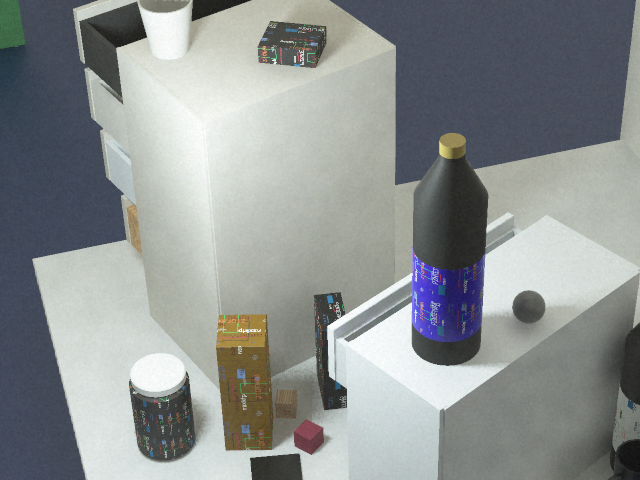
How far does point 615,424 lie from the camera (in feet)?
7.08

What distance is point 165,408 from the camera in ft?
7.11

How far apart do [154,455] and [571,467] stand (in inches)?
23.77

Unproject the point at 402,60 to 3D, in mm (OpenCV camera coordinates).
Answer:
(241, -525, 4444)

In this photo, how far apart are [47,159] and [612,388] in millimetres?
2307

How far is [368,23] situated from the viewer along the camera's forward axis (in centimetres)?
461.7

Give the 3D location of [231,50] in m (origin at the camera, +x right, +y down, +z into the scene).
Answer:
(-0.126, -0.270, 2.167)

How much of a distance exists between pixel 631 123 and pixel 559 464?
891 mm

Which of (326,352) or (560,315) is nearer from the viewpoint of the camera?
(560,315)

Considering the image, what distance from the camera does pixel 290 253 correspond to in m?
2.25

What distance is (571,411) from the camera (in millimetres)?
2081

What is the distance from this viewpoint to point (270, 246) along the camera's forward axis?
2219mm

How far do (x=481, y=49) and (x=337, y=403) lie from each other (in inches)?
93.11

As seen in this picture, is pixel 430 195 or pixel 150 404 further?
pixel 150 404

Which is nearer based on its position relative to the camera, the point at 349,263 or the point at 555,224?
the point at 555,224

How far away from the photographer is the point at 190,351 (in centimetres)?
239.6

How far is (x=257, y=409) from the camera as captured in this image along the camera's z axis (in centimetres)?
219.6
